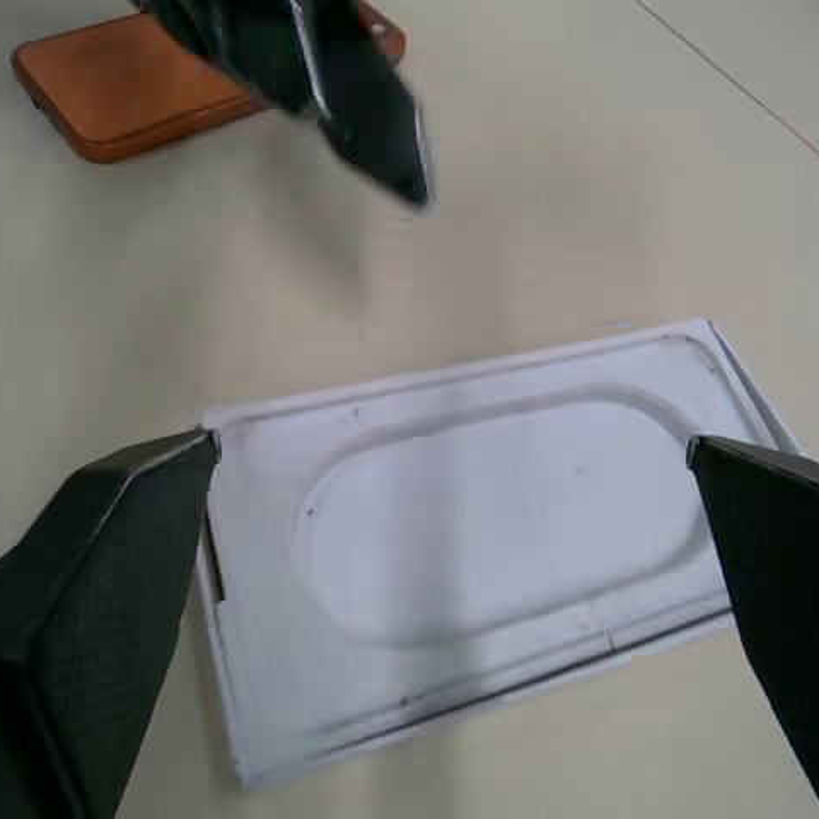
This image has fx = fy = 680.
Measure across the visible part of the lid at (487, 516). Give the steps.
Physical size ≈ 9.5 cm
Edge pixels: (459, 367), (519, 684)
Apparent size = sqrt((519 - 459)^2 + (684 - 367)^2) = 323 px
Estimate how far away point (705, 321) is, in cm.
24.6
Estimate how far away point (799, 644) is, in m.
0.07
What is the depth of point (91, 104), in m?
0.24
